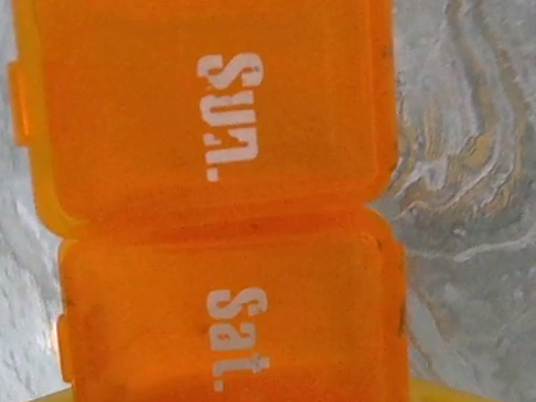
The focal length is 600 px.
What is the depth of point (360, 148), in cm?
6.6
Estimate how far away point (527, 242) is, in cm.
14.3
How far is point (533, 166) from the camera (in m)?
0.145
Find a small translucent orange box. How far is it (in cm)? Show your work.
Position in the image: (247, 337)
Opposite edges: (61, 355), (402, 322)
Size in pixels = sqrt((402 - 61)^2 + (355 - 322)^2) = 343 px
Physical size ≈ 4.0 cm
Depth = focal length * physical size / size in pixels = 600 * 4.0 / 343 = 7.0 cm
